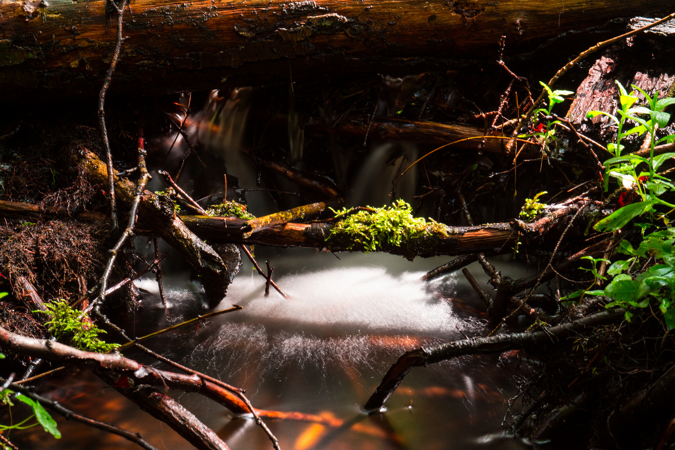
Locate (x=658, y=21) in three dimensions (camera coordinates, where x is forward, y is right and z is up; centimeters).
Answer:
(245, 203, 129)

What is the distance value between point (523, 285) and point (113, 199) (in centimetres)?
297

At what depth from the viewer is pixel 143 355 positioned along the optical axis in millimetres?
2930

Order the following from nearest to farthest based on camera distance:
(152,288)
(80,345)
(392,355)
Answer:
1. (80,345)
2. (392,355)
3. (152,288)

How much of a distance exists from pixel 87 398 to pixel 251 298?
5.14 ft

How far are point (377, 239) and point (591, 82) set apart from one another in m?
2.44

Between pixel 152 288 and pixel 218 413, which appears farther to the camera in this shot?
pixel 152 288

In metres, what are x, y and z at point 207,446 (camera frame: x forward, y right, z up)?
(1.73, -0.58, -0.99)

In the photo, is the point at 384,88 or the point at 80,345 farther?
the point at 384,88

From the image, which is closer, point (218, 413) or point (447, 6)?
point (218, 413)

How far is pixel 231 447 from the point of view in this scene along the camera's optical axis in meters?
2.12

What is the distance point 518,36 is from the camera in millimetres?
3543

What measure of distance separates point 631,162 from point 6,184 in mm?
4581

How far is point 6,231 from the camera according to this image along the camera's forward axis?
2.88m

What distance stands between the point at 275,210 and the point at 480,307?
2429 mm

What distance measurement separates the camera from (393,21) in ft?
11.4

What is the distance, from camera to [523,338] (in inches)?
79.9

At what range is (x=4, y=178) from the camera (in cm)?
335

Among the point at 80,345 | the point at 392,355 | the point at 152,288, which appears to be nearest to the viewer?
the point at 80,345

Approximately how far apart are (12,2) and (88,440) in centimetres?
370

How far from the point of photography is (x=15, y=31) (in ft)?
11.1

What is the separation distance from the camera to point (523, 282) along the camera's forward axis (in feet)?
9.67

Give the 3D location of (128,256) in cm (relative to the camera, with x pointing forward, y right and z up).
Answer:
(340, -183, -27)
